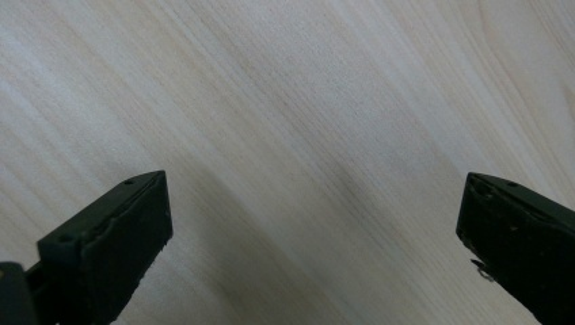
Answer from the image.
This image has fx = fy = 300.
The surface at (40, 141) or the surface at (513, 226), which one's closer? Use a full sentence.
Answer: Between the surface at (513, 226) and the surface at (40, 141), the one closer to the camera is the surface at (513, 226).
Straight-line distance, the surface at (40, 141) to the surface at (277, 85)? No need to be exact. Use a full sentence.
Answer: The surface at (277, 85) lies at a distance from the surface at (40, 141) of about 9 centimeters.
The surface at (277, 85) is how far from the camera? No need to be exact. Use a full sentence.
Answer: In this image, the depth of the surface at (277, 85) is roughly 12 centimeters.
